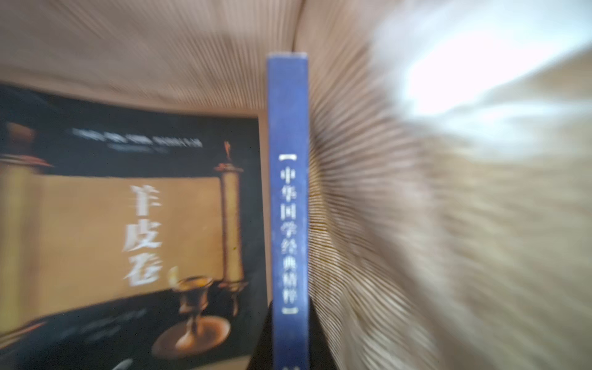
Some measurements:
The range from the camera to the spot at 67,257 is 91 mm.
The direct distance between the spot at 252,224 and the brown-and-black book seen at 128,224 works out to 64 mm.
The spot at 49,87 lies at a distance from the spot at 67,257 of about 74 mm.
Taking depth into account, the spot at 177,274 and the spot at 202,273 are 13 mm apart.
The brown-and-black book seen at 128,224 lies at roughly 105 mm from the camera.
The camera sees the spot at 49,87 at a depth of 97 mm.
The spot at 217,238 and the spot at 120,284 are 48 mm apart.
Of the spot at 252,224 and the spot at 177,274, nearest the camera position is the spot at 177,274.
